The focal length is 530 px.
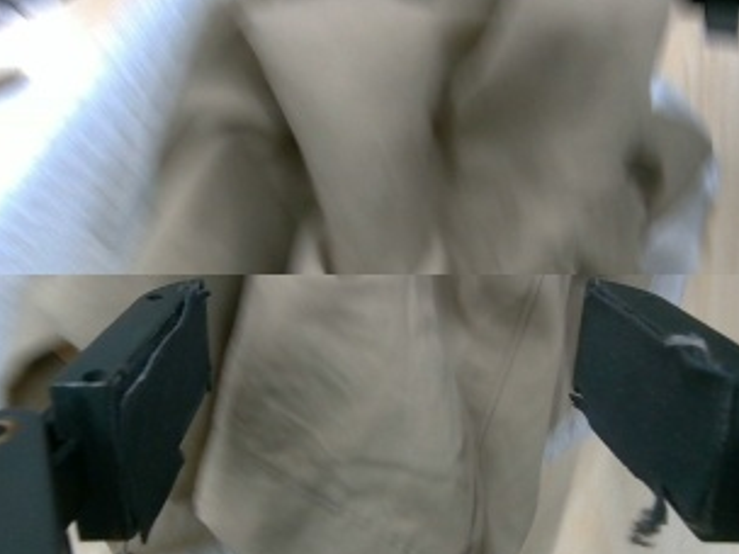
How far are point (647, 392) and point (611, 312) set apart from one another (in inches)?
0.51

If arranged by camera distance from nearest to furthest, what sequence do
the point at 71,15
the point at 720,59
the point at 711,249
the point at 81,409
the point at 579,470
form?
the point at 81,409 → the point at 579,470 → the point at 711,249 → the point at 720,59 → the point at 71,15

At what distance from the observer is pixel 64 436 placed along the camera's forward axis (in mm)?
61

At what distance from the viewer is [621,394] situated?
0.080 m

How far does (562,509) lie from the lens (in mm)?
170

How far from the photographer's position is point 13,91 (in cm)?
33.3

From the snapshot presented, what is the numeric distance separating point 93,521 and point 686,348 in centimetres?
7.8

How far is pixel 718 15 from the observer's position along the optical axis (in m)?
0.362

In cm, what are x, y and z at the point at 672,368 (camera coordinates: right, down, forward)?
(4.0, 1.2, 7.0)

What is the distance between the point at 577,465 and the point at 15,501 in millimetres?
172

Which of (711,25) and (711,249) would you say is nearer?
(711,249)

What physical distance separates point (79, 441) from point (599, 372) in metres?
0.075

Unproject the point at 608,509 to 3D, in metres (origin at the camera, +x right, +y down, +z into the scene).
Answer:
(0.076, 0.074, 0.170)

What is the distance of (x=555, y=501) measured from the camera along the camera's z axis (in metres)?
0.172

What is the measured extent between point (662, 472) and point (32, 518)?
2.99 inches

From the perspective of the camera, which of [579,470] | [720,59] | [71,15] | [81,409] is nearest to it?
[81,409]

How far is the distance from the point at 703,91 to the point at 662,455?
0.310 m

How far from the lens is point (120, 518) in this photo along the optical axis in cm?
6.4

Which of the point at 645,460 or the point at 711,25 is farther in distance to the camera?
the point at 711,25

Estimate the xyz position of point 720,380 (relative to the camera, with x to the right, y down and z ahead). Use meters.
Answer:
(0.041, 0.012, 0.063)

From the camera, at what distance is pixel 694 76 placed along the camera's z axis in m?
0.318

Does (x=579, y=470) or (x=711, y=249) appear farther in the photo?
(x=711, y=249)

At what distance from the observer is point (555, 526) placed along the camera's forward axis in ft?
0.549
